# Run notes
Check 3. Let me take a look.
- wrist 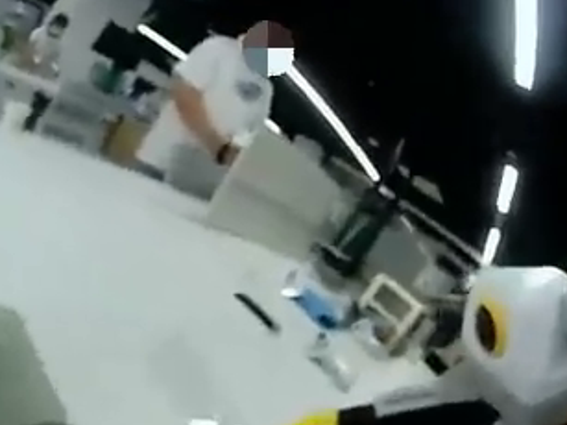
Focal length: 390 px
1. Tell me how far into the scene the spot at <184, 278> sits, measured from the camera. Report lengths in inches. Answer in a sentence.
The camera sees the spot at <184, 278> at a depth of 26.5 inches.
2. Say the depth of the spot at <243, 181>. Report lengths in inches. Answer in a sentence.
The estimated depth of the spot at <243, 181> from the camera is 47.1 inches.
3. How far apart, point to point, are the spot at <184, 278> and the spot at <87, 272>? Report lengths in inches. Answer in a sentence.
Going straight from the spot at <184, 278> to the spot at <87, 272> covers 9.0 inches.
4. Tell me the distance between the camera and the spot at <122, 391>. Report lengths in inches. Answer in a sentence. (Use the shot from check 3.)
Along the camera's viewing axis, the spot at <122, 391> is 12.1 inches out.
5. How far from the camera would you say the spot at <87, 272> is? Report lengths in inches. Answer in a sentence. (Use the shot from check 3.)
The spot at <87, 272> is at a depth of 18.2 inches.
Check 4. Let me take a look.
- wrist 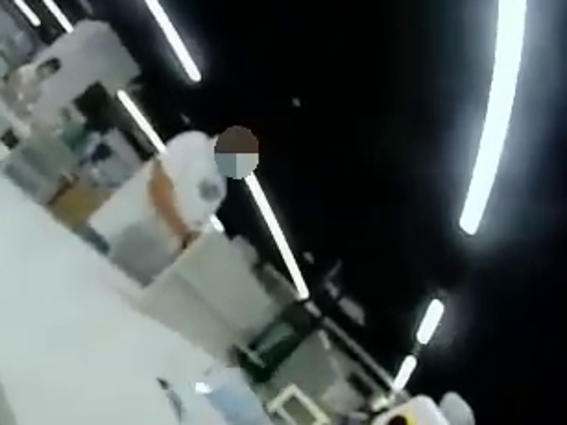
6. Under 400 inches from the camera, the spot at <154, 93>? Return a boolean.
true
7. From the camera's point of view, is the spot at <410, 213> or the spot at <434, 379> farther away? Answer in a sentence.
Comparing the spot at <410, 213> and the spot at <434, 379>, the more distant object is the spot at <434, 379>.
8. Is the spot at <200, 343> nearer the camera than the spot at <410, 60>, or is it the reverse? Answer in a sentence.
Of the spot at <410, 60> and the spot at <200, 343>, the one nearer the lens is the spot at <200, 343>.
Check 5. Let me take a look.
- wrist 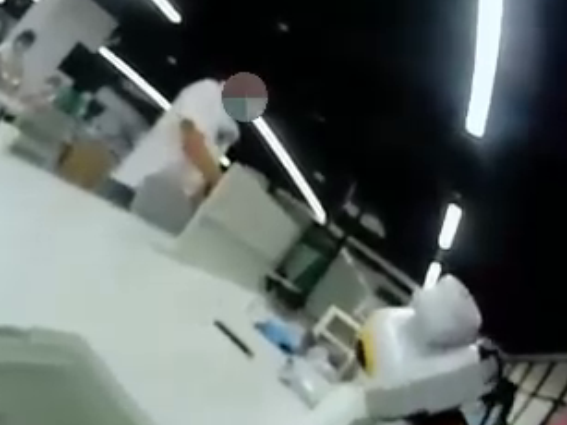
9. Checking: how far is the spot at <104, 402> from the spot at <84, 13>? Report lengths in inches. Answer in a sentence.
The distance from the spot at <104, 402> to the spot at <84, 13> is 215.5 inches.
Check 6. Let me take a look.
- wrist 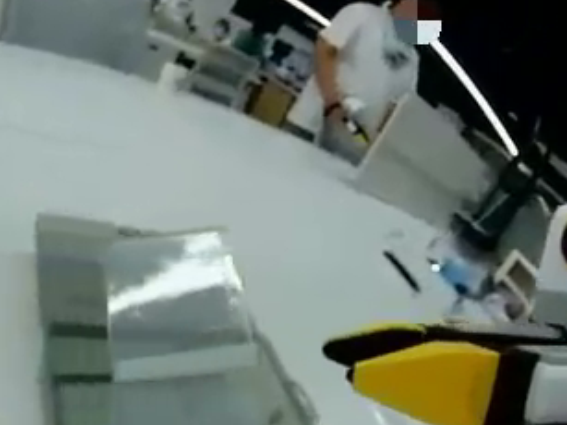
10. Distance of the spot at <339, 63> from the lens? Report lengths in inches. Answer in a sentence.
The camera sees the spot at <339, 63> at a depth of 59.6 inches.
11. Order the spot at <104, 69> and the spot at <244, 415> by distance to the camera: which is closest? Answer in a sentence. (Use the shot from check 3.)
Of the spot at <104, 69> and the spot at <244, 415>, the shallower in depth is the spot at <244, 415>.
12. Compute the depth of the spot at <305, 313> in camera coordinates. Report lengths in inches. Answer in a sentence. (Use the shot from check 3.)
The camera depth at the spot at <305, 313> is 39.0 inches.
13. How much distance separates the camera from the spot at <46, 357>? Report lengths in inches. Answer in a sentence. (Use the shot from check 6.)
From the lens, the spot at <46, 357> is about 6.5 inches away.
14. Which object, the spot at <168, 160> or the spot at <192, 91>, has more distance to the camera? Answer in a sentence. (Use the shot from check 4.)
Between the spot at <168, 160> and the spot at <192, 91>, the one lying at greater depth is the spot at <192, 91>.
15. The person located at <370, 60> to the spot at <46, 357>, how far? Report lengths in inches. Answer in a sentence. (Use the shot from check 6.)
The estimated distance from the spot at <46, 357> to the person located at <370, 60> is 62.4 inches.
